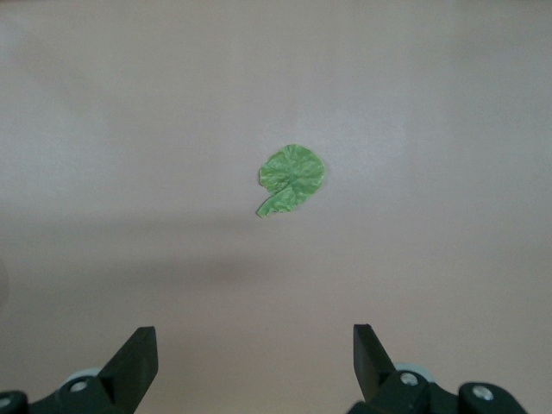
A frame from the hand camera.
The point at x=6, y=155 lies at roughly 60.4 centimeters from the camera.
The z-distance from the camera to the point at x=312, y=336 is 64.2 centimeters.
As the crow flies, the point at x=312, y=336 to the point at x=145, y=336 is 55.3 centimeters.
